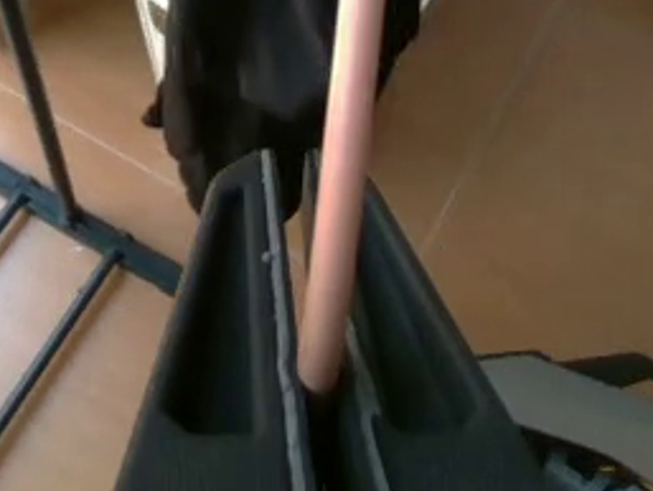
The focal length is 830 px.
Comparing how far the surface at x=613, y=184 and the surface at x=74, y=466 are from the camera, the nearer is the surface at x=74, y=466.
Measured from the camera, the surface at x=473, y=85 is 134.7 centimeters away.
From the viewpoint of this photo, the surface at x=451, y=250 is 123.6 centimeters away.
